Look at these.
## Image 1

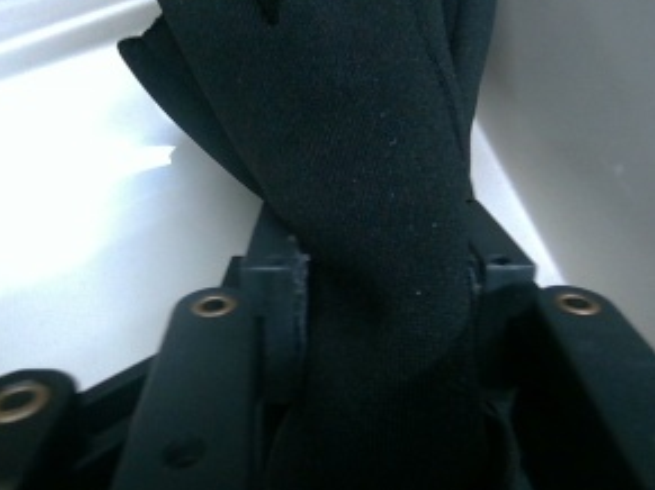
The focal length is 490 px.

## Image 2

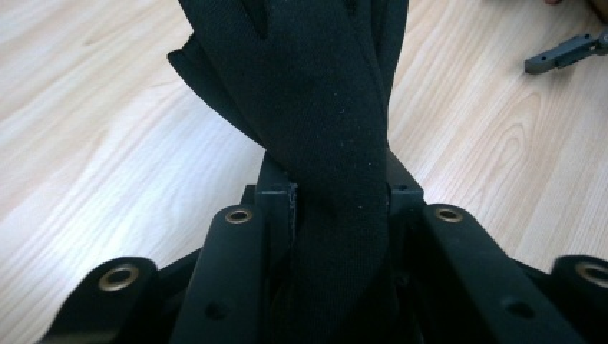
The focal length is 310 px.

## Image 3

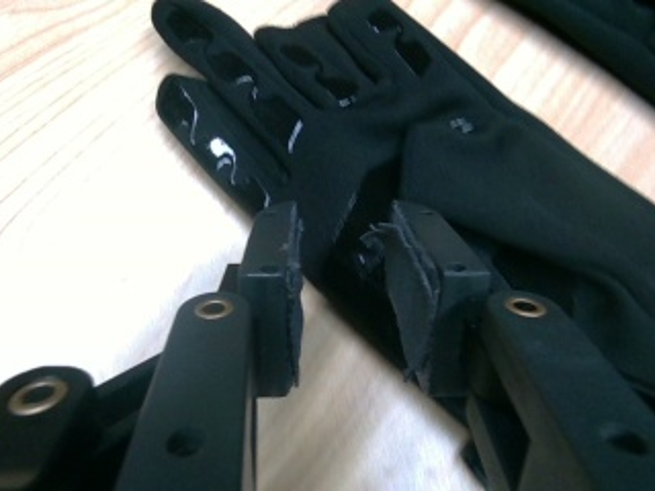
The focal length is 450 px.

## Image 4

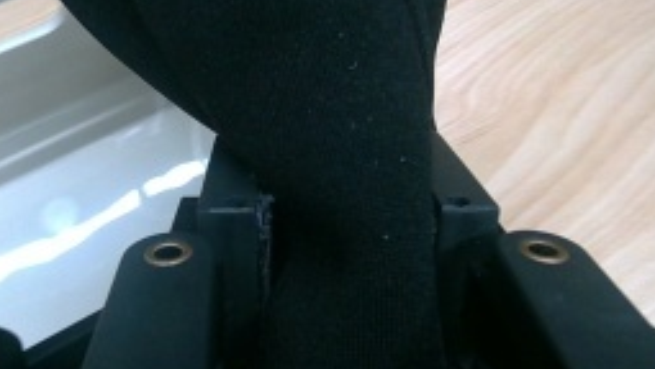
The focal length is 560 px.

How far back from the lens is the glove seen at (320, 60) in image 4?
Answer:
The glove seen at (320, 60) in image 4 is at a depth of 0.080 m.
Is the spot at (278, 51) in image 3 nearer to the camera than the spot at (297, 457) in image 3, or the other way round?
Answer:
Between the spot at (297, 457) in image 3 and the spot at (278, 51) in image 3, the one closer to the camera is the spot at (297, 457) in image 3.
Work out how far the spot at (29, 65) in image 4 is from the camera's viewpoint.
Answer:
The image puts the spot at (29, 65) in image 4 at a depth of 0.230 m.
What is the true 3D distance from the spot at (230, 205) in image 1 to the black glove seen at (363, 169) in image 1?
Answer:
Between the spot at (230, 205) in image 1 and the black glove seen at (363, 169) in image 1, the distance is 0.079 m.
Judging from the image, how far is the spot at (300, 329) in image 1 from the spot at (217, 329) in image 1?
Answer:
The direct distance between the spot at (300, 329) in image 1 and the spot at (217, 329) in image 1 works out to 0.018 m.
